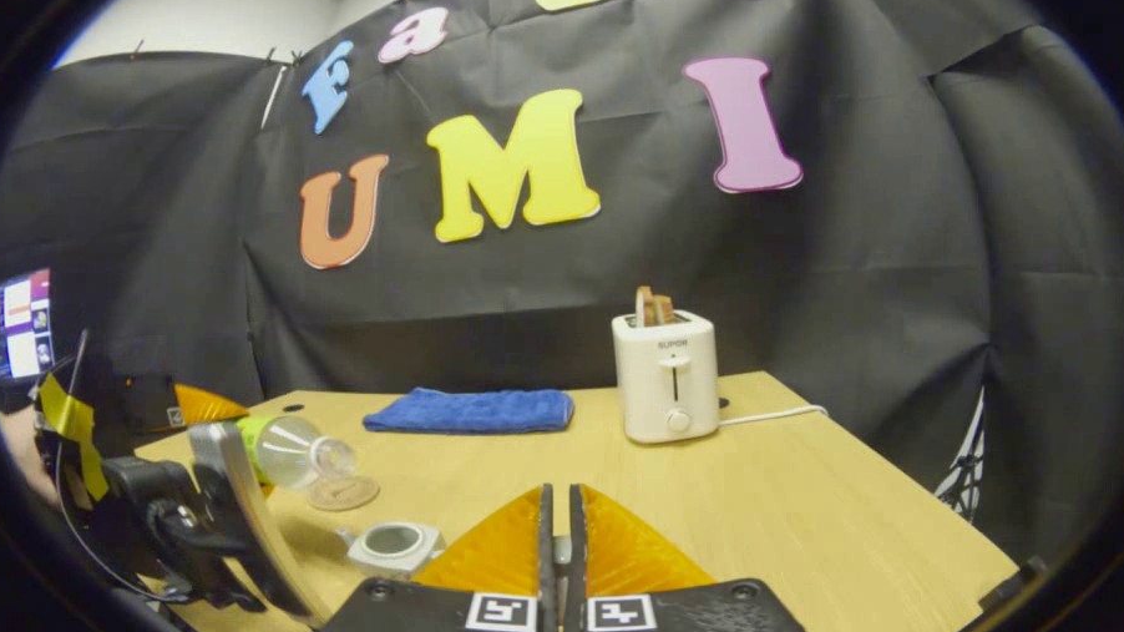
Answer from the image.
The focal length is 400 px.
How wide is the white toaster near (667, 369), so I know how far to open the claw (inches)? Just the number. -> 4.9
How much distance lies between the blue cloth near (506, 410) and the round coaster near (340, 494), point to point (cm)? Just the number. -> 30.1
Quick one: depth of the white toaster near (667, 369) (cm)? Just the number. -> 45.0
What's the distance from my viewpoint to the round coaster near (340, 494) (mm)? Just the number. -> 361
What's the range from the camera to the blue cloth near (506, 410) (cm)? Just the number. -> 60.3
